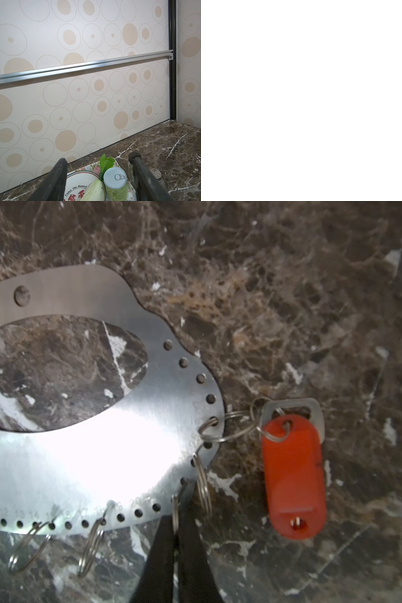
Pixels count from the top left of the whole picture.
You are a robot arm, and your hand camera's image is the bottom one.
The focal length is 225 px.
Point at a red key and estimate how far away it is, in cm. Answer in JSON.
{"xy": [292, 476], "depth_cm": 8.7}
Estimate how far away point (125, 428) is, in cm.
10.4
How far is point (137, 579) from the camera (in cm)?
11.2
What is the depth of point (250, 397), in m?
0.095
